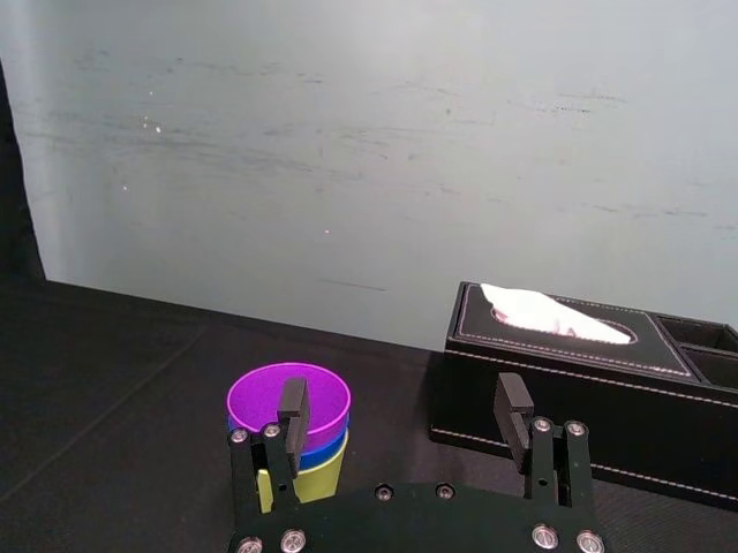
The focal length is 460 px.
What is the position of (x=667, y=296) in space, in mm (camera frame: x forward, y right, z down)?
(659, 430, 19)

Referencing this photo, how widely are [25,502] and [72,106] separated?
766 millimetres

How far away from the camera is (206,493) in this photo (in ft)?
0.99

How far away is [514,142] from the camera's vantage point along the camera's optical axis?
64.0cm

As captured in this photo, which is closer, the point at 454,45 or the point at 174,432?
the point at 174,432

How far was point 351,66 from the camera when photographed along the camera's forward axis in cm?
66.2

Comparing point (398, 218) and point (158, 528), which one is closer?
point (158, 528)

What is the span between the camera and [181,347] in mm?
471

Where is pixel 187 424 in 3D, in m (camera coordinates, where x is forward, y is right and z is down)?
(0.363, -0.150, 0.114)

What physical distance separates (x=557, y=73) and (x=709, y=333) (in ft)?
1.26

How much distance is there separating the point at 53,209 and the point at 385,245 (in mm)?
682

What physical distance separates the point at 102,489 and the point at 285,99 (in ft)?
1.93

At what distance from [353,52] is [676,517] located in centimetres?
65.0

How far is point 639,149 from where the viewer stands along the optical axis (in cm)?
60.3

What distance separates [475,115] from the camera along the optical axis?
2.104 feet

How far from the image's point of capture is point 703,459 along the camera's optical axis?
0.31 m

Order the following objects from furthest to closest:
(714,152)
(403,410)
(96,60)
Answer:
(96,60)
(714,152)
(403,410)

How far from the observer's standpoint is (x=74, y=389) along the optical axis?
0.39 metres

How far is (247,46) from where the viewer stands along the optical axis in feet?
2.27

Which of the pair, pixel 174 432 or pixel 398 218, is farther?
pixel 398 218

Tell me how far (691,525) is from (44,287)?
0.71m

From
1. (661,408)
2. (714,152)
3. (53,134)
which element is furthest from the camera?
(53,134)

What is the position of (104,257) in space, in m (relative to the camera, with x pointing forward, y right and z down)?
(0.907, -0.542, -0.053)
